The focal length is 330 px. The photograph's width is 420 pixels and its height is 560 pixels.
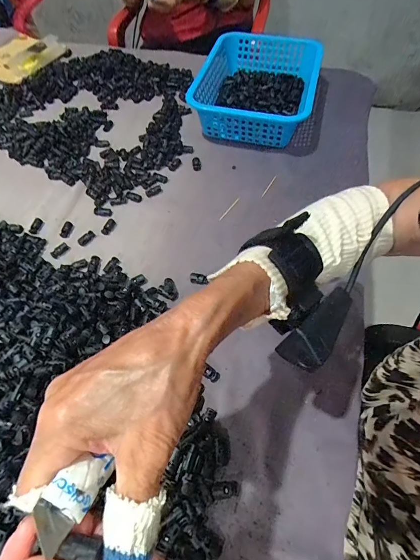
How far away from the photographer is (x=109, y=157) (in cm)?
62.3

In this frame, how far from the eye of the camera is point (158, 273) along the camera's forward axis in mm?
485

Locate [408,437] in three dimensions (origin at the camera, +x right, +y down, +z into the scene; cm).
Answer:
(16.7, 13.2, 27.8)

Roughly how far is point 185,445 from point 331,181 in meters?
0.589

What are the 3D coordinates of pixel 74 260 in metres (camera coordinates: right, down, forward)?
(-0.203, -0.029, 0.501)

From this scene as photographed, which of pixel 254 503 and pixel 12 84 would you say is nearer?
pixel 254 503

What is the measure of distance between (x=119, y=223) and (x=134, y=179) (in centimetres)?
9.7

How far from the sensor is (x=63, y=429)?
0.146 meters

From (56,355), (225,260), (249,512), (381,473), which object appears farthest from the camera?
(225,260)

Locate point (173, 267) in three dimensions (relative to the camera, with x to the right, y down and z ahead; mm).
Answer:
(-53, -18, 488)

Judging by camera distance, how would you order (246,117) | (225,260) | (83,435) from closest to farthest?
1. (83,435)
2. (225,260)
3. (246,117)

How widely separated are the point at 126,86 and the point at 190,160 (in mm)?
282

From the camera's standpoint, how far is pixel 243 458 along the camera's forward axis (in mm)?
356

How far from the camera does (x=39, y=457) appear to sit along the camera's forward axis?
14.8 cm

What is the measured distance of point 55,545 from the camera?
13.2 centimetres

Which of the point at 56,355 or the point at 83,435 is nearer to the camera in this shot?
the point at 83,435

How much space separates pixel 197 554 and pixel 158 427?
0.789ft

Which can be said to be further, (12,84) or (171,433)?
(12,84)

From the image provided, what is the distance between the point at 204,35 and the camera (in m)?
0.900

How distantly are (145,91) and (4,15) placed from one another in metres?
0.709

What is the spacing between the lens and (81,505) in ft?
0.474

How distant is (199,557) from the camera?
11.90 inches

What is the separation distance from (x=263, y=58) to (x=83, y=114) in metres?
0.413
